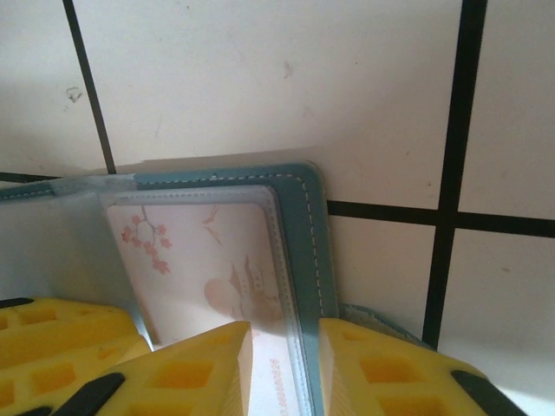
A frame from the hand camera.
| measured depth of the point at [128, 271] | 0.11 meters. |
| camera depth of the point at [202, 72] | 0.09 meters. |
| camera proximity the point at [498, 243] vs the point at [306, 360] | The point at [498, 243]. |
| closest between the point at [186, 146] and the point at [181, 378] | The point at [181, 378]. |
| the point at [35, 80] distance from viewpoint | 0.11 meters. |
